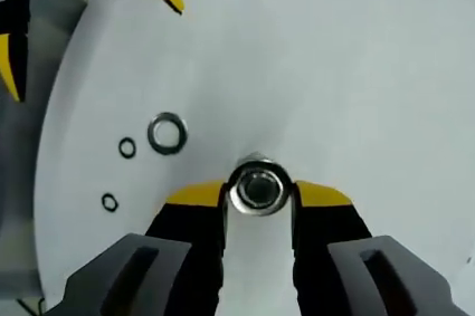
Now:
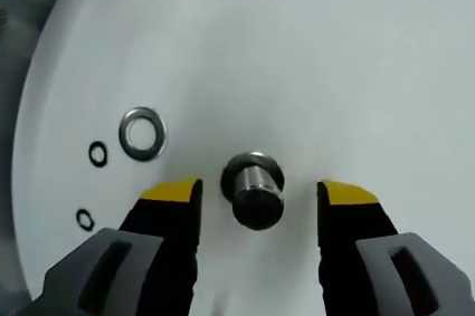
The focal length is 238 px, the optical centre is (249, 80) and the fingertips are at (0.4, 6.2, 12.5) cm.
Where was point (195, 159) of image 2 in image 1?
[211, 155]
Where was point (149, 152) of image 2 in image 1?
[173, 148]
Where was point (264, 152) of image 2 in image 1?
[270, 155]
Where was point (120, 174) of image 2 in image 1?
[146, 165]
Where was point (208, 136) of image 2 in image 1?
[222, 138]
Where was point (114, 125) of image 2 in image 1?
[143, 125]
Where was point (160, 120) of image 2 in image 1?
[183, 123]
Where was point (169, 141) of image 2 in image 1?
[190, 139]
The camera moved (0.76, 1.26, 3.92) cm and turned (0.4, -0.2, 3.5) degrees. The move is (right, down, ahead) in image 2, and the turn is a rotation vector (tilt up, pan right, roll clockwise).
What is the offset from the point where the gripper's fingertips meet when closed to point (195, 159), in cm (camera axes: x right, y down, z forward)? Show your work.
Same point in image 1: (211, 155)
Lens distortion: too large to triangulate
Depth by eye ≈ 13.9 cm
Right of the camera ≈ -3.4 cm
Down from the camera ≈ 4.9 cm
From the fingertips = (right, down, depth) - fingertips = (-3.4, 4.9, 13.9) - (0.4, 6.2, 12.5) = (-3.8, -1.3, 1.4) cm
Is that point where the fingertips would close? maybe
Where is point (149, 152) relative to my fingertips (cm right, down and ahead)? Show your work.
Same point in image 1: (173, 148)
Lens distortion: too large to triangulate
Depth by eye ≈ 13.9 cm
Right of the camera ≈ -6.4 cm
Down from the camera ≈ 4.7 cm
From the fingertips = (right, down, depth) - fingertips = (-6.4, 4.7, 13.9) - (0.4, 6.2, 12.5) = (-6.8, -1.5, 1.4) cm
Is that point where the fingertips would close? no
